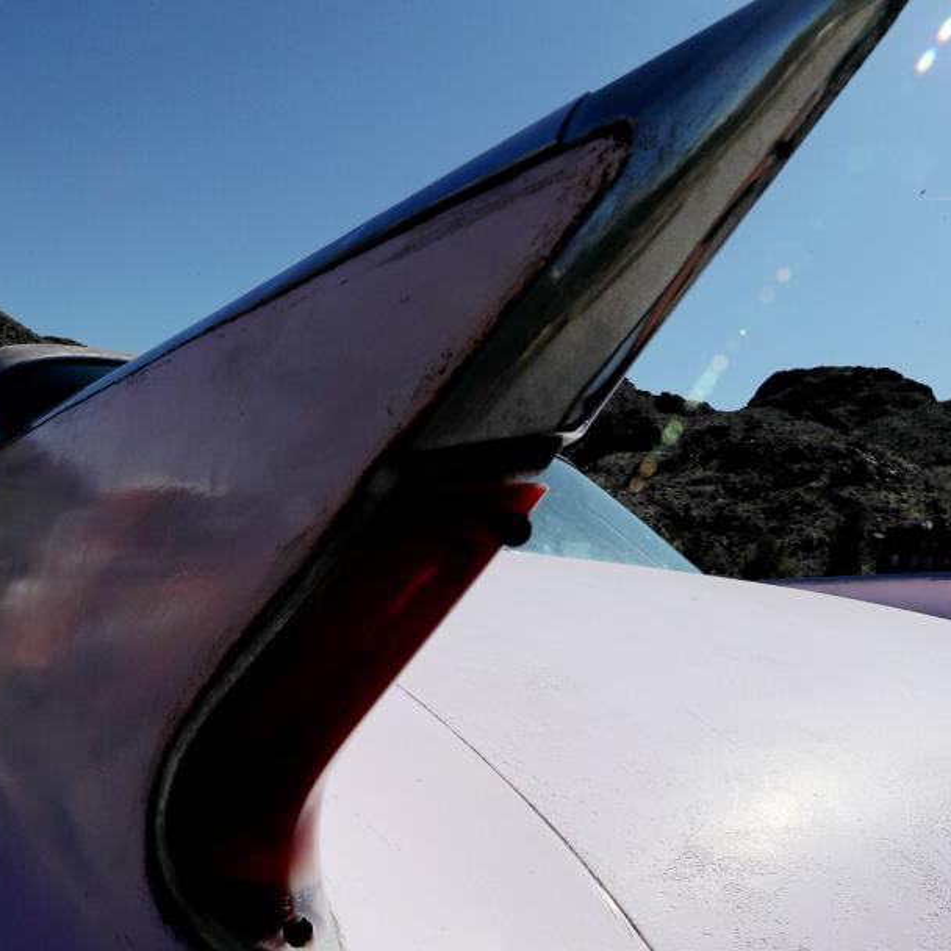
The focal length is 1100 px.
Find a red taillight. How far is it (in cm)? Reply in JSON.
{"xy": [316, 703], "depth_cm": 77.4}
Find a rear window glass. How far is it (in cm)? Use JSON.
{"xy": [595, 526], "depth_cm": 214.5}
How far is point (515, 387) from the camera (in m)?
0.70
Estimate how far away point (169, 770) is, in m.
0.78
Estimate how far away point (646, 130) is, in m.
0.70
